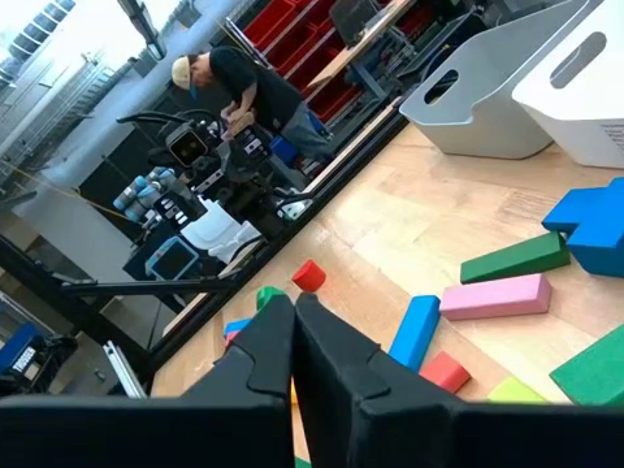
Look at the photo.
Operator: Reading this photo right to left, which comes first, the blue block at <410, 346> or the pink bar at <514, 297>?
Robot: The pink bar
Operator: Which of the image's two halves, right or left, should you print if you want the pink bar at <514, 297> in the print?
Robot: Right
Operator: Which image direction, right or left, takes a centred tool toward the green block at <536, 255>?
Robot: Right
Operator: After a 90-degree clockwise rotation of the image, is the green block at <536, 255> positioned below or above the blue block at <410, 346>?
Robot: Below
